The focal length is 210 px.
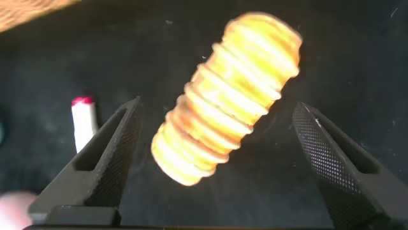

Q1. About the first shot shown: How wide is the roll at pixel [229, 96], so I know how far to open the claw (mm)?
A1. Approximately 57 mm

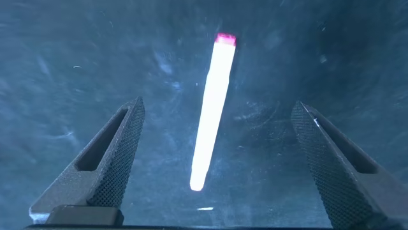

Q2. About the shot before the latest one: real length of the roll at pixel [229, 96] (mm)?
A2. Approximately 141 mm

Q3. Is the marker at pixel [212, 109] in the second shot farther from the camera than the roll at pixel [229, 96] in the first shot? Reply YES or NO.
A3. YES

